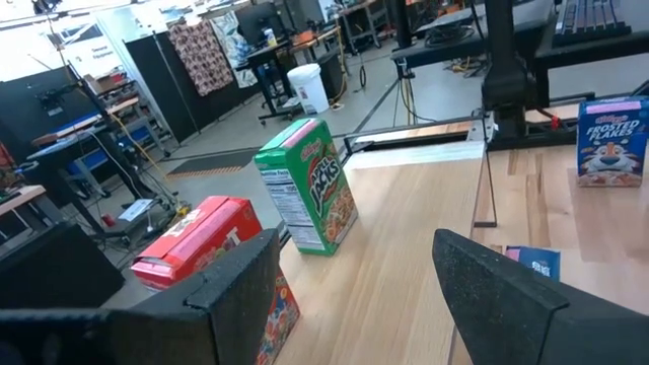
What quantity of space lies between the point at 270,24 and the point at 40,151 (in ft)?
9.501

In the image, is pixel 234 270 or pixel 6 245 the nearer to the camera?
pixel 234 270

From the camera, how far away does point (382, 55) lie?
5408 millimetres

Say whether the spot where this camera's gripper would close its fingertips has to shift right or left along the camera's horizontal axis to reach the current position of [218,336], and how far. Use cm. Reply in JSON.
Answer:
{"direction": "left", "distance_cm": 3.1}

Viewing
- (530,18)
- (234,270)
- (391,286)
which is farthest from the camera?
(530,18)

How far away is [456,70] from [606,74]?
1.744m

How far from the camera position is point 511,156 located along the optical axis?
0.625m

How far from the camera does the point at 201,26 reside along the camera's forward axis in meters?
5.197

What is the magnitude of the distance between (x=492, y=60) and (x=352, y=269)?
486 millimetres

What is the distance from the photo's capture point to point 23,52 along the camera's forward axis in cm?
368.4

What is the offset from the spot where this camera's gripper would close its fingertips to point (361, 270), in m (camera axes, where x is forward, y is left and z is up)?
(0.194, -0.021, -0.059)

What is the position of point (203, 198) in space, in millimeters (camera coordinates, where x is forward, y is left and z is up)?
(3126, 1183, -121)

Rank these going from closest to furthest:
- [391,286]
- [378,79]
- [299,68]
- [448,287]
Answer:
[448,287], [391,286], [299,68], [378,79]

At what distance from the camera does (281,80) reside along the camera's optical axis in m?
4.507

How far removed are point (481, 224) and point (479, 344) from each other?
46.5cm

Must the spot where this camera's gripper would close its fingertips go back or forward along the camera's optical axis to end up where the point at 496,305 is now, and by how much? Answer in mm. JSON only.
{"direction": "back", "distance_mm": 36}

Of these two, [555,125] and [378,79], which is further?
[378,79]

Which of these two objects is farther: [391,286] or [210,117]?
[210,117]

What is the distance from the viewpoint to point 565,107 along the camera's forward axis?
0.701 metres

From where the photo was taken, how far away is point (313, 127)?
0.317 meters

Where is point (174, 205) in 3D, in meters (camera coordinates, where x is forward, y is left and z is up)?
(3.190, 1.487, -0.193)

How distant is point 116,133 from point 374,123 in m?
2.479

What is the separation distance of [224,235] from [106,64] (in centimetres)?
564.1

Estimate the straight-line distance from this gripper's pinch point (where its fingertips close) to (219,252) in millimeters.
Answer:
124

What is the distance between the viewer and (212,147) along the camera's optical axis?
442.5 centimetres

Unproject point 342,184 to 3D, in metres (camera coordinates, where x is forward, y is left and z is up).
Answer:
(0.351, -0.016, 0.002)

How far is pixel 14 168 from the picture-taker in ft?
8.127
